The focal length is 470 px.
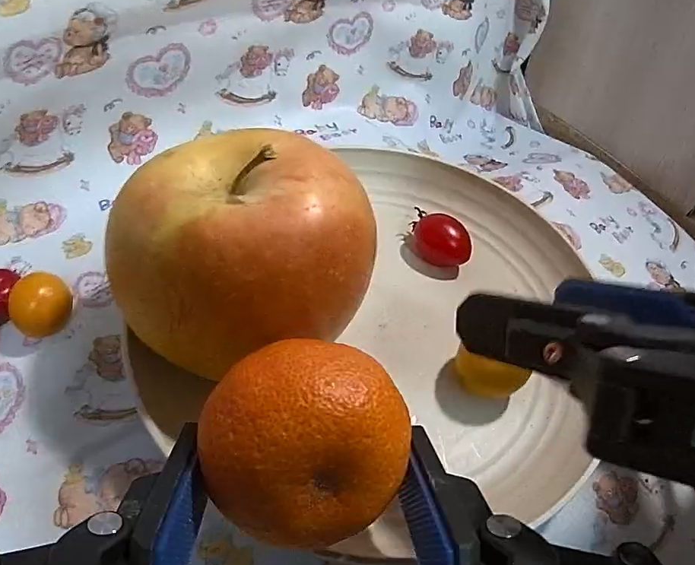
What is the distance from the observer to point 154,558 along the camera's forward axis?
62 mm

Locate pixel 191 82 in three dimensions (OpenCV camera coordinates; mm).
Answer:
(-85, -115, 238)

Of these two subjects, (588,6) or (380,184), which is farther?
(588,6)

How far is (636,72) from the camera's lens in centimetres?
30.1

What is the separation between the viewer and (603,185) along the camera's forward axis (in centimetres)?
32.2

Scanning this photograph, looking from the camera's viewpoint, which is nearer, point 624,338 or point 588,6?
point 624,338

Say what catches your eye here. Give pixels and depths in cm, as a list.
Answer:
- counter (340, 58): 29.4 cm
- big apple (239, 252): 11.3 cm
- cream plate (522, 454): 15.7 cm

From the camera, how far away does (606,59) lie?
1.046 feet

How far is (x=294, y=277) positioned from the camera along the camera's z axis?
0.119 metres

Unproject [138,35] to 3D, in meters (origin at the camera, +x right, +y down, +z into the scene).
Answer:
(-0.100, -0.126, 0.194)

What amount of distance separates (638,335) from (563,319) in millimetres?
25

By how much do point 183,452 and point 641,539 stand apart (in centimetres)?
17.5

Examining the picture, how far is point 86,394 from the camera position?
0.159m

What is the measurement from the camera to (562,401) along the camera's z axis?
6.71 inches

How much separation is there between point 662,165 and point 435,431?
320 mm

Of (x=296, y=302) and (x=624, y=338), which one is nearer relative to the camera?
(x=624, y=338)

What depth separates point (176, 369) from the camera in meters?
0.150

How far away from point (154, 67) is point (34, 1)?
0.080 m
